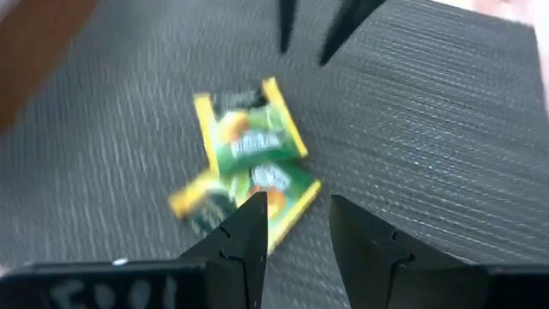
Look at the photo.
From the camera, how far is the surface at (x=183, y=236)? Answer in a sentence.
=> In camera coordinates, the surface at (x=183, y=236) has a depth of 16.9 centimetres.
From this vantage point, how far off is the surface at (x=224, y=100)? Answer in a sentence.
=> From the viewpoint of this photo, the surface at (x=224, y=100) is 21.4 centimetres away.
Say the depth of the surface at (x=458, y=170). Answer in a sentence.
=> Seen from the camera, the surface at (x=458, y=170) lies at a depth of 20.4 centimetres.
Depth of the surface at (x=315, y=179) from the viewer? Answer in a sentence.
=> The surface at (x=315, y=179) lies at roughly 19.0 centimetres from the camera.
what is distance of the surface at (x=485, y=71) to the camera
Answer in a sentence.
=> Looking through the camera, the surface at (x=485, y=71) is about 25.1 centimetres away.
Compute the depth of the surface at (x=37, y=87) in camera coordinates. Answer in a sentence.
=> From the look of it, the surface at (x=37, y=87) is 20.8 centimetres from the camera.
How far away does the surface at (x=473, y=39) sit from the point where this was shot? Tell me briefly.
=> The surface at (x=473, y=39) is at a depth of 27.0 centimetres.
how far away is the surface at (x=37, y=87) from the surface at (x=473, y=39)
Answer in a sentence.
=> Measured in 3D, the distance from the surface at (x=473, y=39) to the surface at (x=37, y=87) is 38.4 centimetres.
